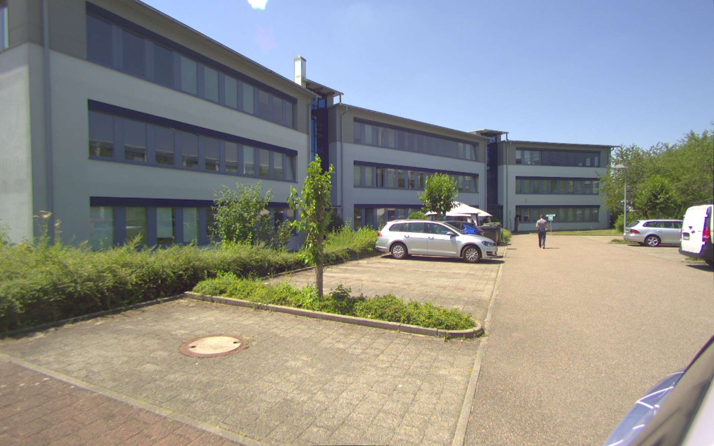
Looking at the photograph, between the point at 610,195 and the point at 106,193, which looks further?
the point at 610,195

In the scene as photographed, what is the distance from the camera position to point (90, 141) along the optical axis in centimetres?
1285

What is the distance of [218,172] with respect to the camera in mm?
17680

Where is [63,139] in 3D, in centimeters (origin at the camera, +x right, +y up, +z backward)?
(-932, 245, -1189)

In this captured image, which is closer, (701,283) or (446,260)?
(701,283)

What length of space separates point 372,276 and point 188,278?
14.3ft

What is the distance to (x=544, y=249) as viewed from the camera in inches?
691

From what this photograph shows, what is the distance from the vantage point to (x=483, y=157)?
128ft

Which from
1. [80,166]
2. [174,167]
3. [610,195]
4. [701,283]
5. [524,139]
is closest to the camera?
[701,283]

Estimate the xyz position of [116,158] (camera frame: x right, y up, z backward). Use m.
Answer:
(-8.67, 2.12, -13.56)

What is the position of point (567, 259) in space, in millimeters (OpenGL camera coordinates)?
(7626, -1407, -13073)

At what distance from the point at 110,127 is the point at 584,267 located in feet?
54.6

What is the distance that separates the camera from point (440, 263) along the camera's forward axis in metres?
12.4

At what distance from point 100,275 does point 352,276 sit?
17.8ft

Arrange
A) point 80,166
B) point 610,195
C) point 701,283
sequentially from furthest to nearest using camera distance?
point 610,195 > point 80,166 > point 701,283

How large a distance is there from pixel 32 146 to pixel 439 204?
559 inches

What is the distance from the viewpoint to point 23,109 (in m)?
11.3

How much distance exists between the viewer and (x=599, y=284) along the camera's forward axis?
27.0 ft

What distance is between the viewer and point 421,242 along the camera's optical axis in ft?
44.6

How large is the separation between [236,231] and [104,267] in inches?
162

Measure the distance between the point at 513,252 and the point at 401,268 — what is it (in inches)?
307

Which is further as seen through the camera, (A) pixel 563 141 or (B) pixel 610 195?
(A) pixel 563 141

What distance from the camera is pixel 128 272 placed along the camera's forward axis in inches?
236
